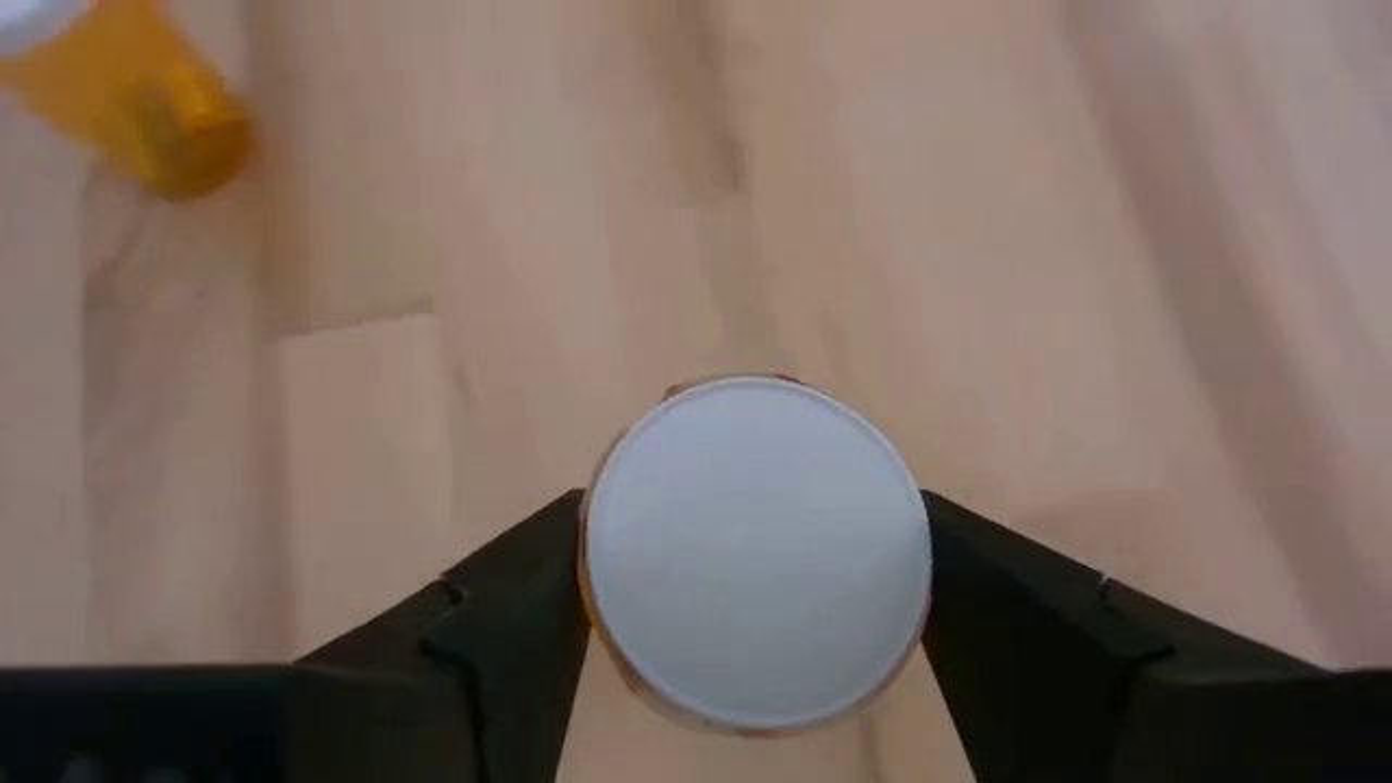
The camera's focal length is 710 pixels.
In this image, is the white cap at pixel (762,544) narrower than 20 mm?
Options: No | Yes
No
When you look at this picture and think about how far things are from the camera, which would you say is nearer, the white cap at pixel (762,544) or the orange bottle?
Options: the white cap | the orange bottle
the white cap
